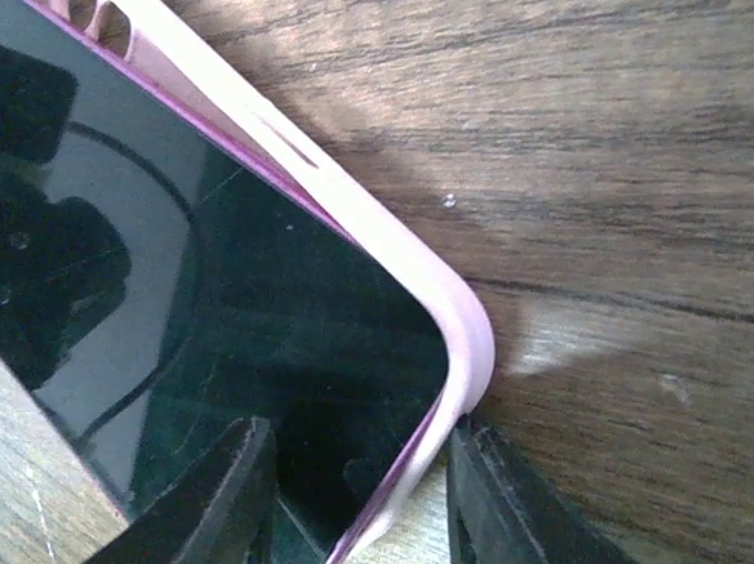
To slide the pink case near (173, 62) to the horizontal centre of the photo, which way should it move, left or right?
Answer: right
When the phone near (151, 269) is dragged toward the photo's centre, which side of it leads, right or left?
Answer: right
